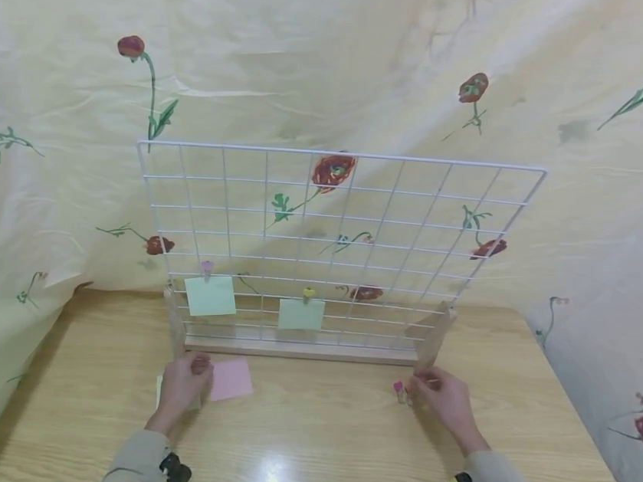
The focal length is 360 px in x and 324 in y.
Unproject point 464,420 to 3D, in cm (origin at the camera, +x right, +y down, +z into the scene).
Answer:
(20.1, 28.3, 55.4)

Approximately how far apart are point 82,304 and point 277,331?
433 millimetres

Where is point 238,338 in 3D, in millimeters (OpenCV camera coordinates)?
(-161, 212, 697)

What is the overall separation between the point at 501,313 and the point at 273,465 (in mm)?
578

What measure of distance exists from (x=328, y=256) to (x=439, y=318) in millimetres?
215

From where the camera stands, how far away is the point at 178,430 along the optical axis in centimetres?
58.8

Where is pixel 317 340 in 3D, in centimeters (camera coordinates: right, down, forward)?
(-0.9, 21.6, 71.7)

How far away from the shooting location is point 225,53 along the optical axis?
14.77 inches

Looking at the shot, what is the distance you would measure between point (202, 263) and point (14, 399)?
0.442 m

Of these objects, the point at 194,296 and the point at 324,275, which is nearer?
the point at 194,296

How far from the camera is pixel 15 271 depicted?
493mm

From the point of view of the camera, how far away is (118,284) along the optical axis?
0.755m

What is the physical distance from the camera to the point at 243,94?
417mm

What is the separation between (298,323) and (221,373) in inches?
7.39

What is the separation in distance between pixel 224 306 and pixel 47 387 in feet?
1.228

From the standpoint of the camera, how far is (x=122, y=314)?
2.381ft

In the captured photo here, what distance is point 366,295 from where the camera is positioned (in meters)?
0.796

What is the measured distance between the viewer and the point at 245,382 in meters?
0.666

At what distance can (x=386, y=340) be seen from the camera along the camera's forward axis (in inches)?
28.61
